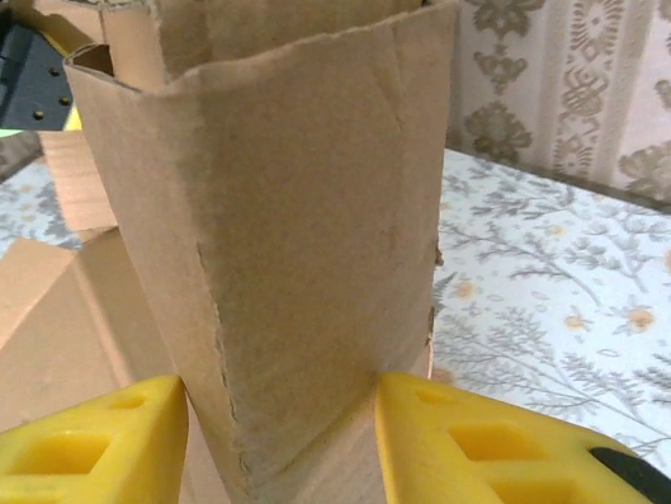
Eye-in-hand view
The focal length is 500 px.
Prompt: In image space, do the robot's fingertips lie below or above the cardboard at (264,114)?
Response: below

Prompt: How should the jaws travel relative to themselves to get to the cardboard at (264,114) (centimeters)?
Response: 0.3 cm to the left / 5.8 cm up / 1.4 cm back

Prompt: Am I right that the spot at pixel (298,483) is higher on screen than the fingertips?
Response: no

